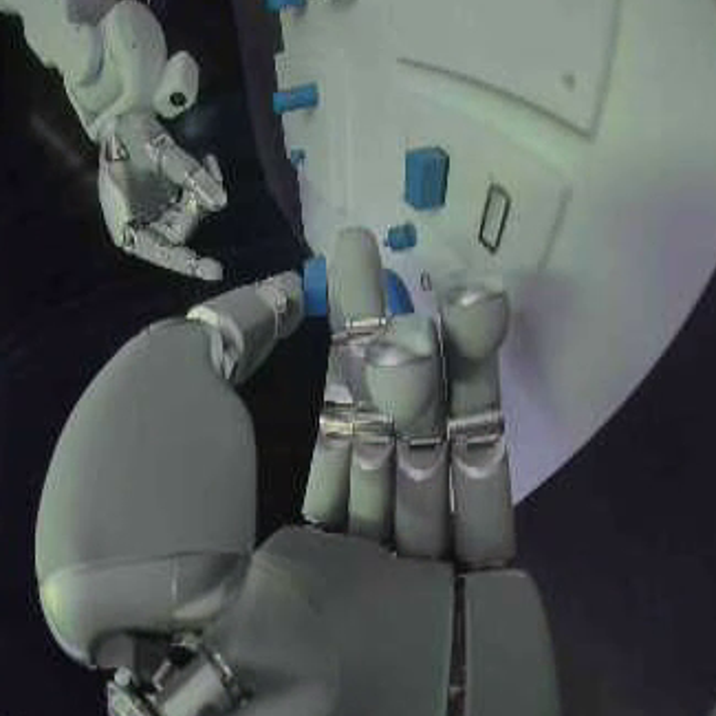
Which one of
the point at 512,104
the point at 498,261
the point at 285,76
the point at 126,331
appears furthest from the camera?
the point at 126,331

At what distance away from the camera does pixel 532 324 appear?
0.12 m

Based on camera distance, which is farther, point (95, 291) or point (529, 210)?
point (95, 291)

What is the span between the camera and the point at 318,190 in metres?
0.28

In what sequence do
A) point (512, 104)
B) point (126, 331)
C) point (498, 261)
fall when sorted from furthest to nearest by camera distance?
point (126, 331), point (498, 261), point (512, 104)

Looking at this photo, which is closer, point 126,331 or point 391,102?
point 391,102

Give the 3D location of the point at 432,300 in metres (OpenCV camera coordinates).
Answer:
(0.048, -0.029, 0.185)

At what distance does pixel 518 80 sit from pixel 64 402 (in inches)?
46.36

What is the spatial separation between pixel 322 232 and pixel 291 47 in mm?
165

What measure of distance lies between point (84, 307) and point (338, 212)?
125.1cm

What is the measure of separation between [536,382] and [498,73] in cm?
10.4

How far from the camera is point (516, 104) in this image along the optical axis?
9.0 cm

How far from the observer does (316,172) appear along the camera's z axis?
0.894 feet

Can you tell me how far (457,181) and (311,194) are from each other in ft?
0.72

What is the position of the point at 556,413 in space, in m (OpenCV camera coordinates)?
(0.093, 0.020, 0.122)

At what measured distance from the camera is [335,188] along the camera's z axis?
249mm

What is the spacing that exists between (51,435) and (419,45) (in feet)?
3.75

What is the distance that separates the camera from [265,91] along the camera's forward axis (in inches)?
14.40

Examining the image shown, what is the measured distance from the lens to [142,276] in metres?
0.94

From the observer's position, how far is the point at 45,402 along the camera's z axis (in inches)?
24.97

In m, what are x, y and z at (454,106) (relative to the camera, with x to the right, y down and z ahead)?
(0.048, -0.089, 0.113)

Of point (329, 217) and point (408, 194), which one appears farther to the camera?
point (329, 217)

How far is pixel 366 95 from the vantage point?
6.39 inches
